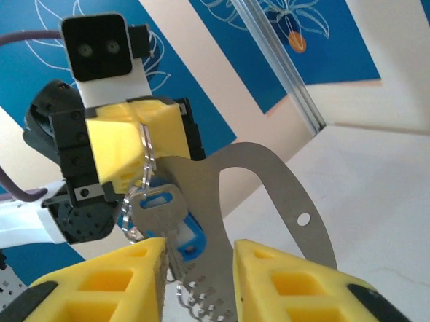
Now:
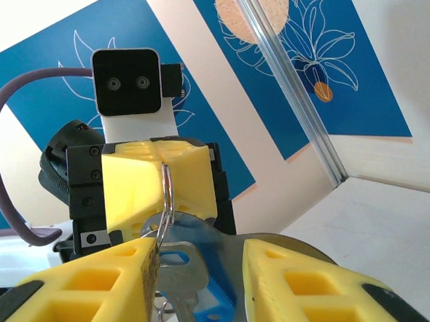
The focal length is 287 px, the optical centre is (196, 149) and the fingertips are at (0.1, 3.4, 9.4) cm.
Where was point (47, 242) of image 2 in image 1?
[35, 199]
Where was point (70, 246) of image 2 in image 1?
[57, 201]
